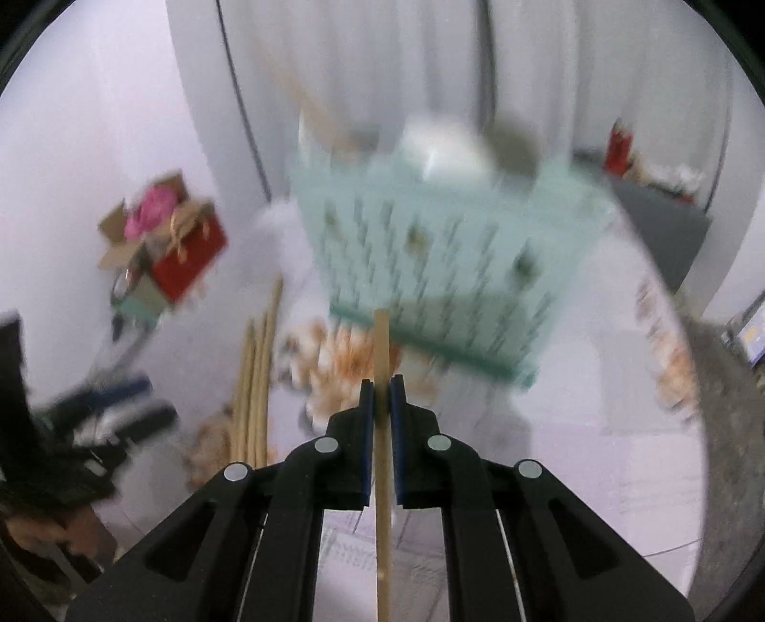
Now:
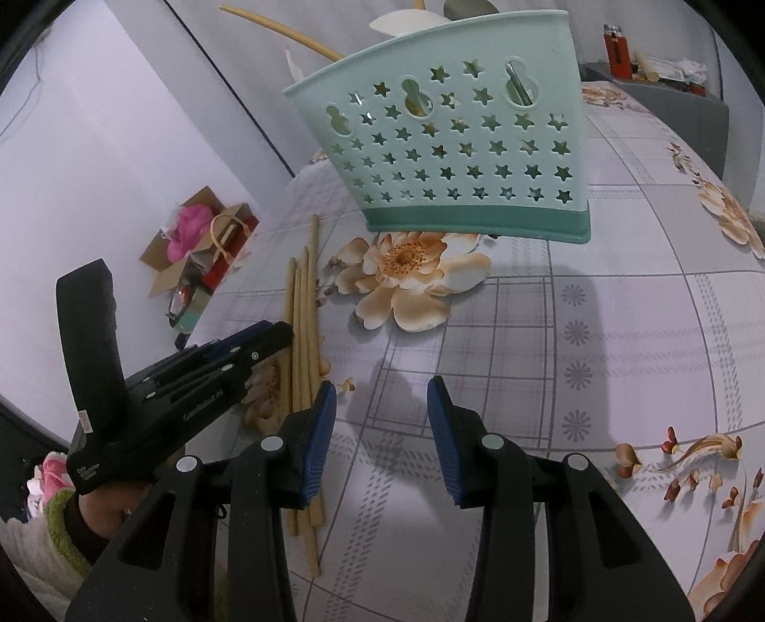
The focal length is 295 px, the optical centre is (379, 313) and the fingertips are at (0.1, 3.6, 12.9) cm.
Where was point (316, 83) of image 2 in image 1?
[325, 186]
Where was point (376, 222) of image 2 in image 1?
[340, 310]
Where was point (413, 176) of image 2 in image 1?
[389, 289]
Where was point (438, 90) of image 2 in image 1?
[445, 234]
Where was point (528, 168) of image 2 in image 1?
[501, 319]
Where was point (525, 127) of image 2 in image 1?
[515, 291]
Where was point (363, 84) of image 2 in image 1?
[371, 199]
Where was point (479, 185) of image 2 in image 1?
[448, 317]
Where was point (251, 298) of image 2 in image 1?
[204, 348]
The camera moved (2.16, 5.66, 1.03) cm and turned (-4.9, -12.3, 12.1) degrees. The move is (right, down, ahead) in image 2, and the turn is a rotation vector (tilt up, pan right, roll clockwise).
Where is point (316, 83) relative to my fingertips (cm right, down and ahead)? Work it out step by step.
In image 1: (325, 186)
Lens distortion: too large to triangulate
Estimated depth ≈ 14.4 cm
Right of the camera ≈ -4.1 cm
Down from the camera ≈ -14.9 cm
From the fingertips = (right, down, depth) - fingertips = (-4.1, -14.9, 14.4) - (0.1, 3.6, 12.9) = (-4.2, -18.5, 1.5) cm
If I closed now, would that point be between the fingertips? no
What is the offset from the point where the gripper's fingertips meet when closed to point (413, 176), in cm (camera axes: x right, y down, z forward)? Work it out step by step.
In image 1: (389, 289)
Lens distortion: too large to triangulate
Estimated depth ≈ 18.9 cm
Right of the camera ≈ 2.4 cm
Down from the camera ≈ -9.6 cm
From the fingertips = (right, down, depth) - fingertips = (2.4, -9.6, 18.9) - (0.1, 3.6, 12.9) = (2.3, -13.2, 6.0) cm
If I closed now, would that point be between the fingertips? no
